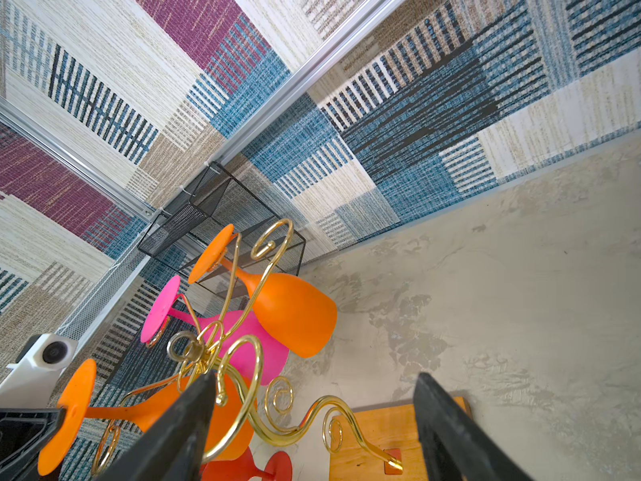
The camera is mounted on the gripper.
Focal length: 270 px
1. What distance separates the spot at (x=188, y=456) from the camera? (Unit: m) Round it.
0.08 meters
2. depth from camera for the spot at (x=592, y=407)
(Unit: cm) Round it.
29 centimeters
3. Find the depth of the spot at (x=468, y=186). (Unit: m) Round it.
0.58 meters
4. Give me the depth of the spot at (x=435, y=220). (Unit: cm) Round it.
59 centimeters
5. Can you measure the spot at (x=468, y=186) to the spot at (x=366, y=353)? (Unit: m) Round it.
0.38 meters
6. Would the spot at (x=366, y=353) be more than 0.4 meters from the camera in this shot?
yep
